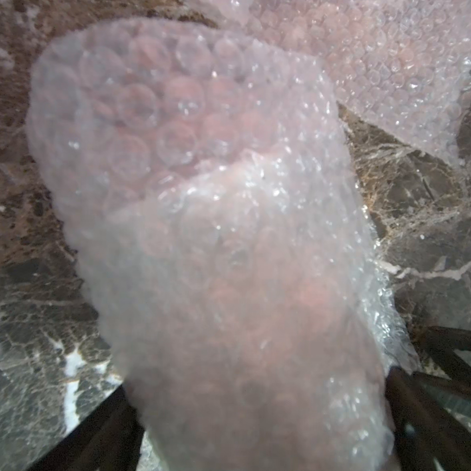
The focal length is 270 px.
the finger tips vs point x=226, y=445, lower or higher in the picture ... higher
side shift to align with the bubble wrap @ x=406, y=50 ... 8.9 cm right
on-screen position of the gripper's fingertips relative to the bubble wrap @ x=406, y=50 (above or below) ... below
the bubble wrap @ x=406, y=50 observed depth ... 16.8 cm
